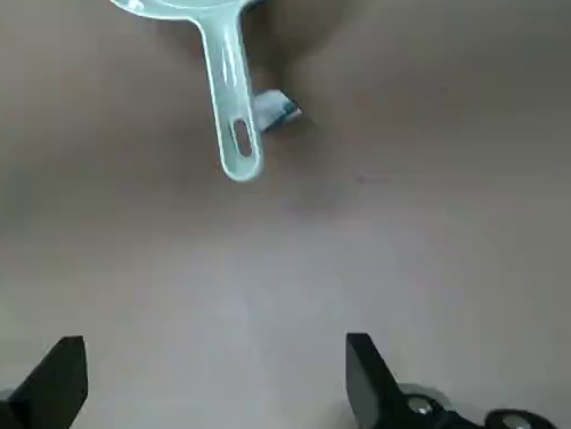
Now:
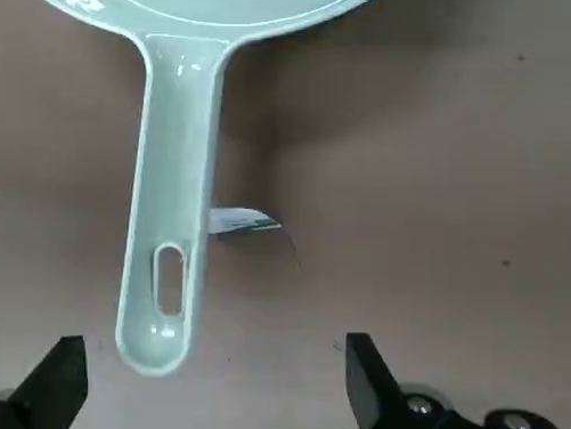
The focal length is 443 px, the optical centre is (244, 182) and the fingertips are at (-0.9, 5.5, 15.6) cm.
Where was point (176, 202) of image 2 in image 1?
[234, 95]
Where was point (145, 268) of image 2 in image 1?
[228, 134]
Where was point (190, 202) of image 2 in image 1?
[241, 92]
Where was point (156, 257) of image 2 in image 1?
[232, 126]
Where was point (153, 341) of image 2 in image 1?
[241, 168]
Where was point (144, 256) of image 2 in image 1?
[226, 128]
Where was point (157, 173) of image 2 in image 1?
[220, 83]
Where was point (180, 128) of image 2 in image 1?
[225, 57]
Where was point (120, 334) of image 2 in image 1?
[225, 167]
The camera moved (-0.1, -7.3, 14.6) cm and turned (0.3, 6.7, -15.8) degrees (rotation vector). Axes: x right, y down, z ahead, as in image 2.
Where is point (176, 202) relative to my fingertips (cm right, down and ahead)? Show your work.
Match in image 1: (234, 95)
Lens distortion: small
With the camera's turn undone = (234, 95) rotated by (-0.3, -6.7, 15.8) degrees = (207, 90)
Parallax in y = 90 - 202 = -112 px
Pixels from centre = 90 - 182 = -92 px
Depth = (focal length × move down - pixels from centre × move ahead) / parallax = (443 × (-7.3) - (-92) × 14.6) / (-112) = (-3233.9 - (-1343.2)) / (-112) = -1890.7 / (-112) = 16.9 cm
Right of the camera = (x - centre x) × depth / focal length = (176 - 244) × 16.9 / 443 = -2.6 cm
Down from the camera = (y - centre y) × depth / focal length = (202 - 182) × 16.9 / 443 = 0.8 cm
From the fingertips = (right, down, depth) - fingertips = (-2.6, 0.8, 16.9) - (-0.9, 5.5, 15.6) = (-1.7, -4.7, 1.3) cm
Would closing now pinch that exact spot? no
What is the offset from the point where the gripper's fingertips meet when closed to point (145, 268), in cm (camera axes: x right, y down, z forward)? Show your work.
Match in image 1: (228, 134)
Lens distortion: small
With the camera's turn undone = (228, 134) rotated by (-0.3, -6.7, 15.8) degrees = (190, 126)
Parallax in y = 126 - 268 = -142 px
Pixels from centre = 126 - 182 = -56 px
Depth = (focal length × move down - pixels from centre × move ahead) / parallax = (443 × (-7.3) - (-56) × 14.6) / (-142) = (-3233.9 - (-817.6)) / (-142) = -2416.3 / (-142) = 17.0 cm
Right of the camera = (x - centre x) × depth / focal length = (145 - 244) × 17.0 / 443 = -3.8 cm
Down from the camera = (y - centre y) × depth / focal length = (268 - 182) × 17.0 / 443 = 3.3 cm
From the fingertips = (right, down, depth) - fingertips = (-3.8, 3.3, 17.0) - (-0.9, 5.5, 15.6) = (-2.9, -2.2, 1.4) cm
Would closing now pinch that exact spot? no
